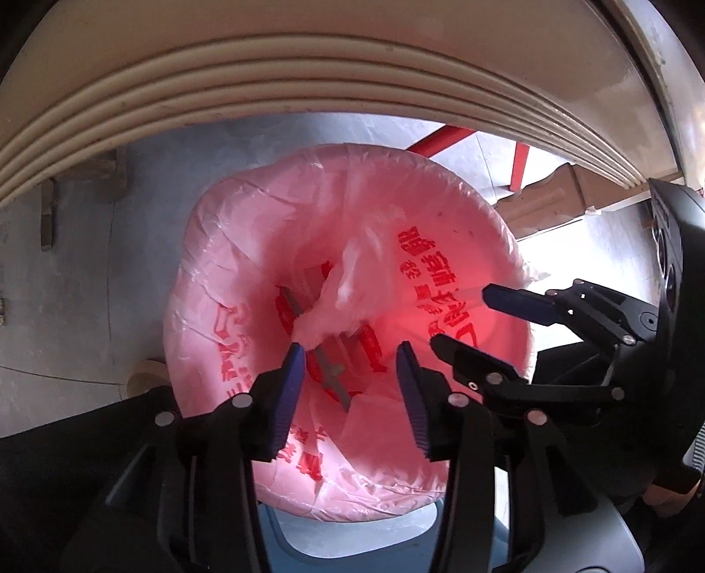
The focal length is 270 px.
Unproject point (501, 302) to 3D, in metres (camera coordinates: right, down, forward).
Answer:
(0.097, 0.012, 0.158)

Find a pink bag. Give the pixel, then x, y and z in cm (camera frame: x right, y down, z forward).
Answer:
(246, 247), at (-7.1, -2.4, 17.2)

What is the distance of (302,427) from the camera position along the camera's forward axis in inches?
8.36

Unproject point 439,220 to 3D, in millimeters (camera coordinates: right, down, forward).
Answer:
(70, -52, 209)

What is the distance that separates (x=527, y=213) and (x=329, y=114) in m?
0.401

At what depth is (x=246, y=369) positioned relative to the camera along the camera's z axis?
0.215 m

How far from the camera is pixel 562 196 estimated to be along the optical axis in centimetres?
24.6

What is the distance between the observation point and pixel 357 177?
17.4cm

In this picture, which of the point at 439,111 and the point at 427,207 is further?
the point at 427,207

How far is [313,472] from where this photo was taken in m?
0.158

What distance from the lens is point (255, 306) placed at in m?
0.255

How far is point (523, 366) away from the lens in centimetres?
17.7

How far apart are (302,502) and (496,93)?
0.726ft

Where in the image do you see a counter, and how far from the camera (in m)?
[308, 66], 0.051 m

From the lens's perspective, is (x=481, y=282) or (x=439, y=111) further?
(x=481, y=282)

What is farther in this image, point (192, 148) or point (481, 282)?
point (192, 148)

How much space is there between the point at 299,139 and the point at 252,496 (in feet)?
1.655

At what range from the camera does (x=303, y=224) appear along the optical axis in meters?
0.212

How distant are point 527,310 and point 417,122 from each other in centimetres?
52.3

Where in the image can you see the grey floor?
[66, 287]
